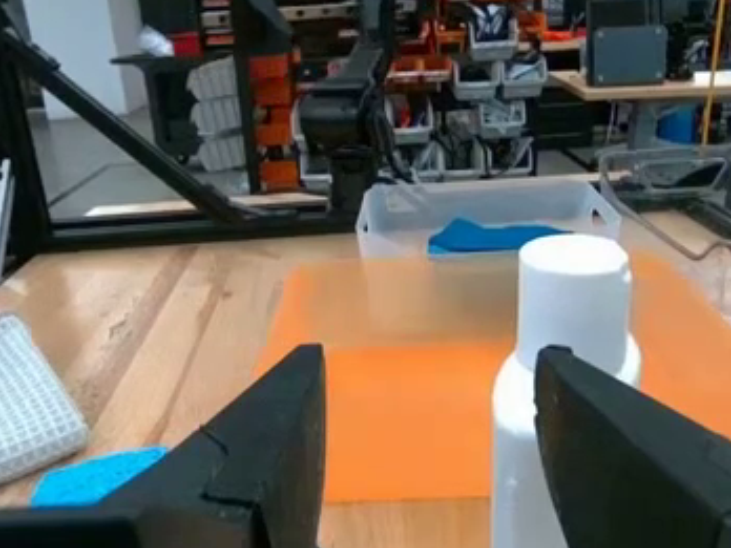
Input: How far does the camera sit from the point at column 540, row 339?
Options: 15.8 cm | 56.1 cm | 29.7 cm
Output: 15.8 cm
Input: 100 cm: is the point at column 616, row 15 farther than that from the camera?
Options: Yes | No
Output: Yes
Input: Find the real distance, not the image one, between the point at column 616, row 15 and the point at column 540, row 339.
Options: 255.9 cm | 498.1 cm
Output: 255.9 cm
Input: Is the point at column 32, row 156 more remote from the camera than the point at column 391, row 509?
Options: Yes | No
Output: Yes
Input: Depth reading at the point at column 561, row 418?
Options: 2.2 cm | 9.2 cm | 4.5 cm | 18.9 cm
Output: 9.2 cm
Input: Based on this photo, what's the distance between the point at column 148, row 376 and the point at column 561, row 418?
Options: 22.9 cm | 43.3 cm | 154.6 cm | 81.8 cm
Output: 43.3 cm
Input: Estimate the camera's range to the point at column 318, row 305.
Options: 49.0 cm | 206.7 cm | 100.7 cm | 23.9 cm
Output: 49.0 cm
